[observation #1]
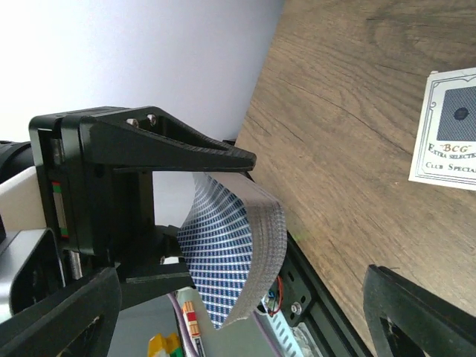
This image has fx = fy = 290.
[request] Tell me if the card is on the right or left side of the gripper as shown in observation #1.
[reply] Right
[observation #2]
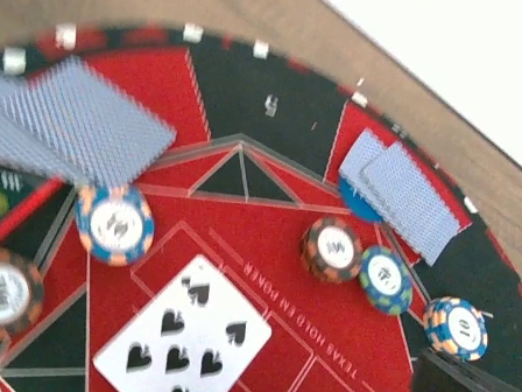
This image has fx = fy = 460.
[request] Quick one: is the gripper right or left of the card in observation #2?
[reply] Right
